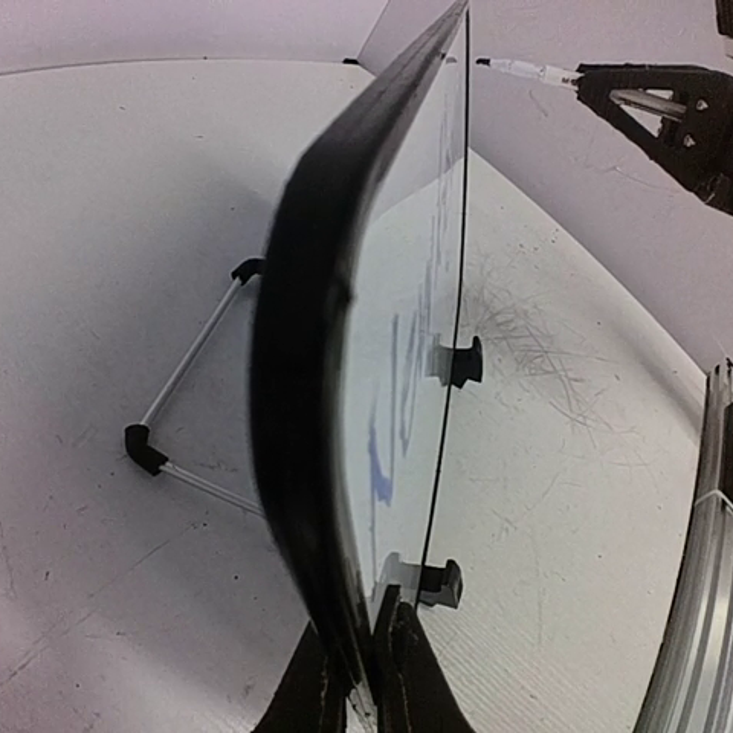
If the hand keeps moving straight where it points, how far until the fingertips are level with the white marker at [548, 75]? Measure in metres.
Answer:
Approx. 0.213 m.
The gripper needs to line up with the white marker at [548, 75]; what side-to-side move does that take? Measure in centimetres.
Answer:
Around 9.4 cm to the right.
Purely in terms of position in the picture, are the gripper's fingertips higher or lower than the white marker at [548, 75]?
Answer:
In the picture, the gripper's fingertips appear lower than the white marker at [548, 75].
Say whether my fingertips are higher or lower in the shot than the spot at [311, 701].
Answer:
The fingertips are higher in the shot.
